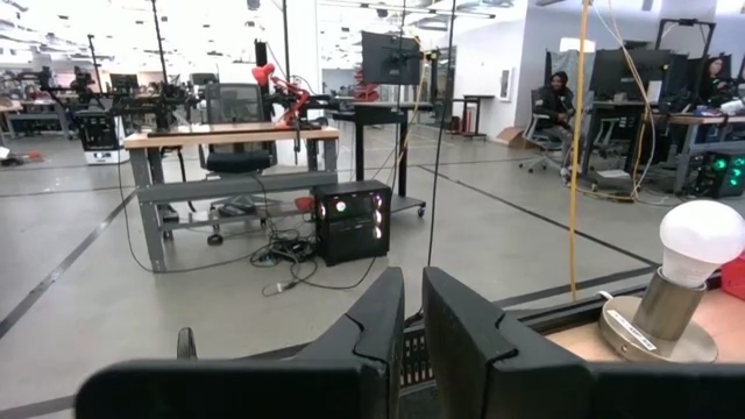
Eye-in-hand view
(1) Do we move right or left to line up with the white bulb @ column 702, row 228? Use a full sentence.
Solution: In the photo, the white bulb @ column 702, row 228 is found to the right of the gripper.
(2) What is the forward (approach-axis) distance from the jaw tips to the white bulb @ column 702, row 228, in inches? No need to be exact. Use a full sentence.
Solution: Along where the gripper points, the separation between its tips and the white bulb @ column 702, row 228 is 8in.
